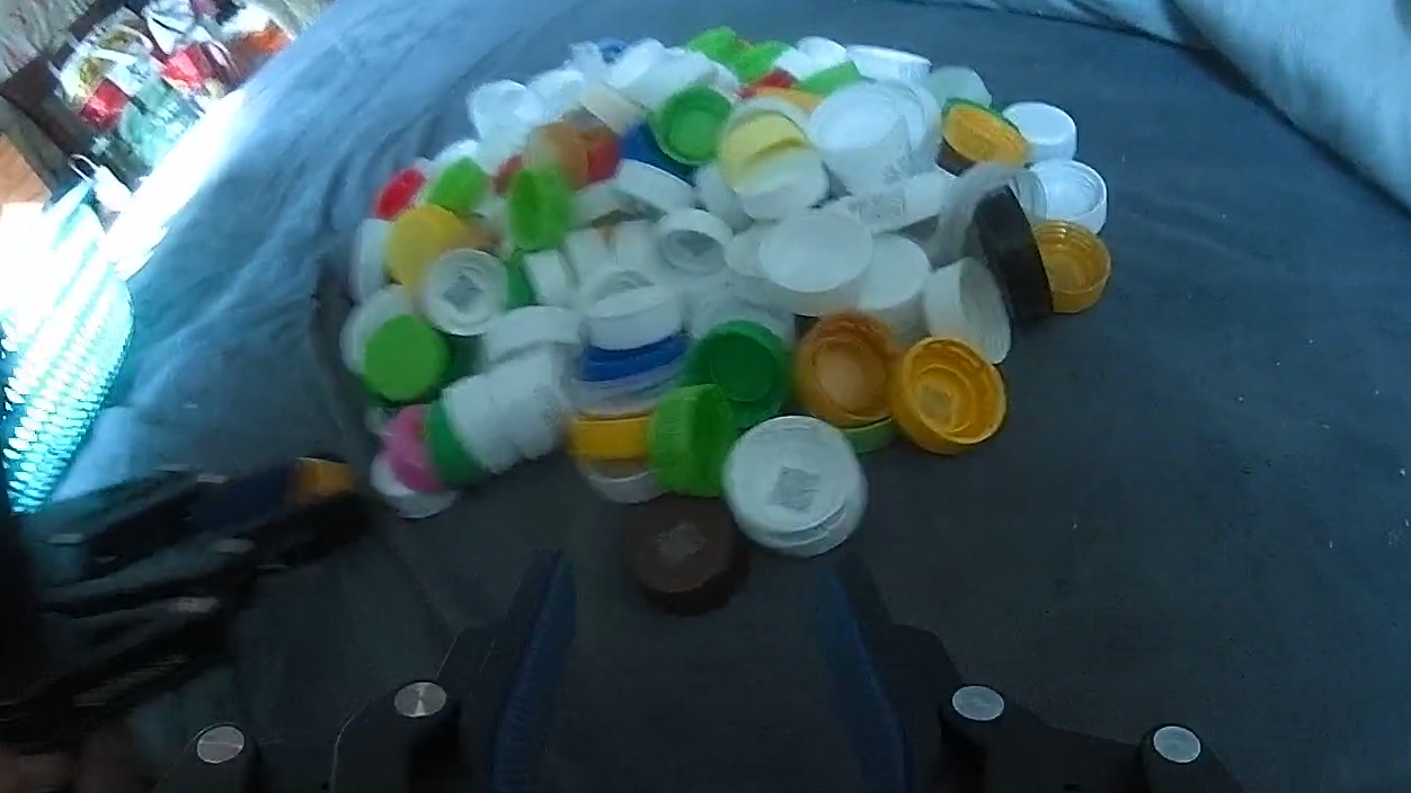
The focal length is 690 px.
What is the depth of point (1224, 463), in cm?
13.8
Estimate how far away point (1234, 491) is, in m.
0.13
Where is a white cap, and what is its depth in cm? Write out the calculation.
Pixel: (796, 484)
Opposite edges: (737, 523), (852, 452)
Size in the image = sqrt((852 - 737)**2 + (523 - 452)**2) = 135 px
Physical size ~ 3.2 cm
Depth = focal length * physical size / size in the image = 690 * 3.2 / 135 = 16.4 cm
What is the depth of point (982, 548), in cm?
15.2
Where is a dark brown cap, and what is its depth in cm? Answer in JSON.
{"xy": [683, 554], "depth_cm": 16.9}
